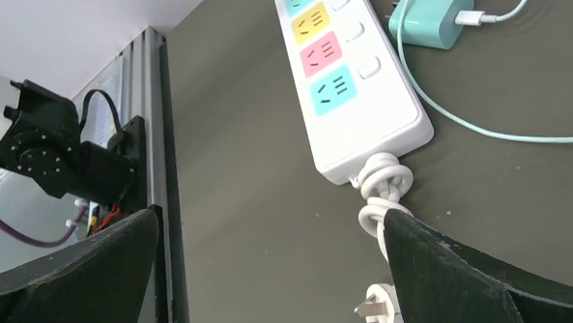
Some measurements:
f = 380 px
Operator: Suppose the planner flips the frame vertically. Which side, left or right, holds the pale teal cube-shaped plug adapter?
Robot: right
Operator: Fill the blank with left or right so the sentence is incorrect for the camera view: 'The gripper is not to the ___ of the white power strip.'
Robot: left
Operator: Which side of the white power strip do I put my fingers on to slide it farther from the gripper, left or right, in the camera view?
Robot: left
Operator: Reading the picture as a north-up map, is the white power strip further south than the pale teal cube-shaped plug adapter?
Robot: yes
